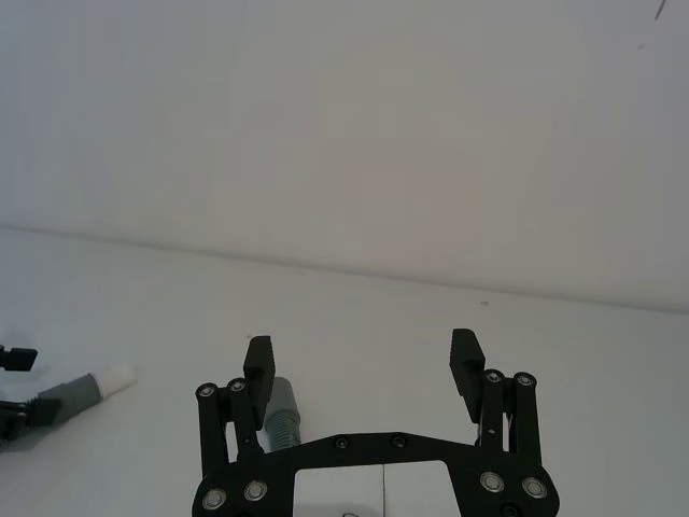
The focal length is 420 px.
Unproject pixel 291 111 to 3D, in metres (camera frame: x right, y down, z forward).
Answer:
(-0.067, -0.179, 0.513)

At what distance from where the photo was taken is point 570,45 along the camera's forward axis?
1.452 ft

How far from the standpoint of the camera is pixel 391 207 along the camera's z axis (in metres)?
0.550

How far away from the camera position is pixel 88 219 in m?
0.646

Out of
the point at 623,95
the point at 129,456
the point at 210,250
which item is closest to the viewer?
the point at 129,456

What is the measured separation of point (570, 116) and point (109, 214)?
2.095ft

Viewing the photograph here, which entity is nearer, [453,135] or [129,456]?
[129,456]

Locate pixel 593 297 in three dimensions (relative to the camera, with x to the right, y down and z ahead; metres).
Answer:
(0.342, 0.054, 0.581)

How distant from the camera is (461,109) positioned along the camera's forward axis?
47.8cm

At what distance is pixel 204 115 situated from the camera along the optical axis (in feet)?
1.778

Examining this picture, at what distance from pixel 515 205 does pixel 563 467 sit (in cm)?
30.0

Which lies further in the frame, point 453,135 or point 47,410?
point 453,135

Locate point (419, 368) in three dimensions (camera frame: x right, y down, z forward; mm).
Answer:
(71, 107, 411)

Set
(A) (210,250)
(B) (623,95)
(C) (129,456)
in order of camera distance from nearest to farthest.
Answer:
1. (C) (129,456)
2. (B) (623,95)
3. (A) (210,250)

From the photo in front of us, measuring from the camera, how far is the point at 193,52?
503 millimetres

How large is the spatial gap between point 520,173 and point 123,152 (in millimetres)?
525

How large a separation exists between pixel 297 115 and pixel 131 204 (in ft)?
0.969

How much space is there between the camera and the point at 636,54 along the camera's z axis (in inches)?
17.30

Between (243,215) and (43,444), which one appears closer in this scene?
(43,444)

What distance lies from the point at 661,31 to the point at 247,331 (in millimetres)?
523

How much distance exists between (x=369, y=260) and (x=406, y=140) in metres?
0.173

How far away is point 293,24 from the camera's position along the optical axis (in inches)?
18.27

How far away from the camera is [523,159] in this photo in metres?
0.493
